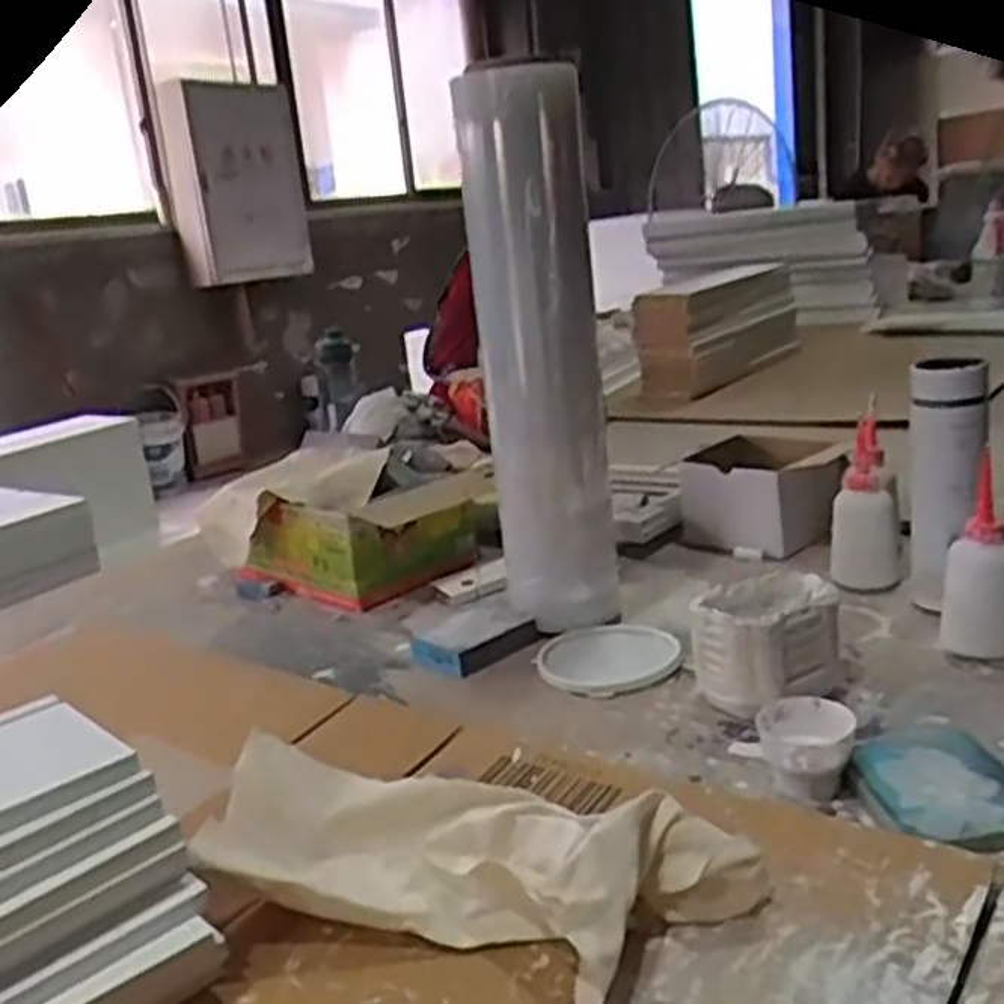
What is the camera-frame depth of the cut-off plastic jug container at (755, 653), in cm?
83.1
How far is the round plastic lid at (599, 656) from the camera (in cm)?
94.2
